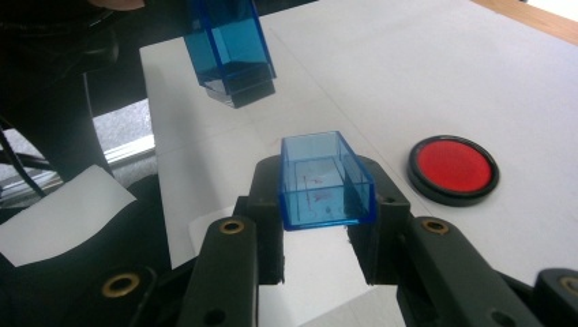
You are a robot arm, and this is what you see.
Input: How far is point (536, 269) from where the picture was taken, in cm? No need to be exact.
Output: 20 cm
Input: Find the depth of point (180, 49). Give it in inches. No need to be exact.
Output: 17 in
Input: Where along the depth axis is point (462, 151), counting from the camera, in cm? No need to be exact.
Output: 25 cm
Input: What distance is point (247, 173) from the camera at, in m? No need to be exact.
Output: 0.27 m
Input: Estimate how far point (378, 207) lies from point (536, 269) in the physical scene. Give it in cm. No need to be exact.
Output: 20 cm
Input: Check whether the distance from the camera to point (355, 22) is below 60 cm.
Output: yep
